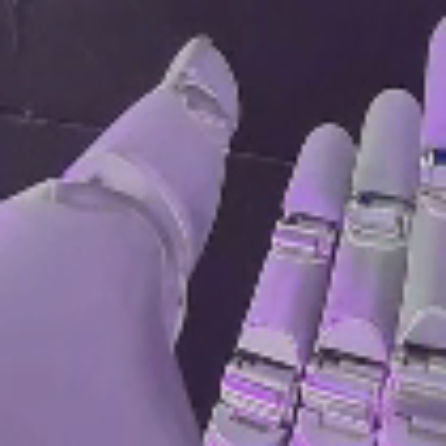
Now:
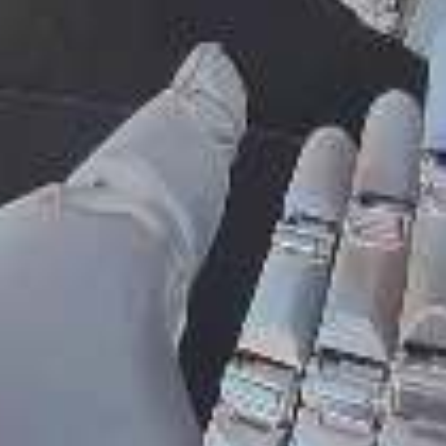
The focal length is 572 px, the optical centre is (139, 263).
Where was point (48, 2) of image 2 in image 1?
[94, 33]
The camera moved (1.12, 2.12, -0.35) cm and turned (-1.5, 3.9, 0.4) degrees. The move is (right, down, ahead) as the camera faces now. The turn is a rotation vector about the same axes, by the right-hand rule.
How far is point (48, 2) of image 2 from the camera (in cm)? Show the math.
Same point in image 1: (94, 33)
Lens distortion: too large to triangulate
Estimated depth ≈ 101.8 cm
